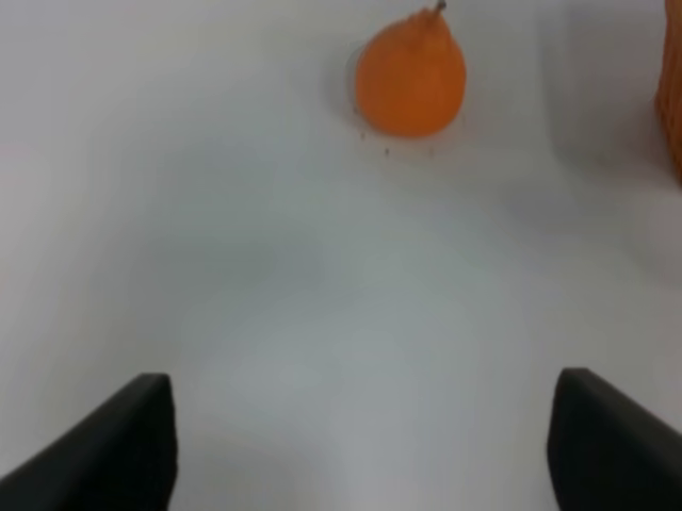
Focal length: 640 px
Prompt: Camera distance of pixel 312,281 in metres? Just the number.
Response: 0.421

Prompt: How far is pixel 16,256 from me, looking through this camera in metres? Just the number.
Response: 0.418

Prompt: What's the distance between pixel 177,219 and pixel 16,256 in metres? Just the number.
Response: 0.102

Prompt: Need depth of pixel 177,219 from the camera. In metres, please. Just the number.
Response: 0.440

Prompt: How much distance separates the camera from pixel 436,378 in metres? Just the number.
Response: 0.390

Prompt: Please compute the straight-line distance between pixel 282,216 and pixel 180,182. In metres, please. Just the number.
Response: 0.077

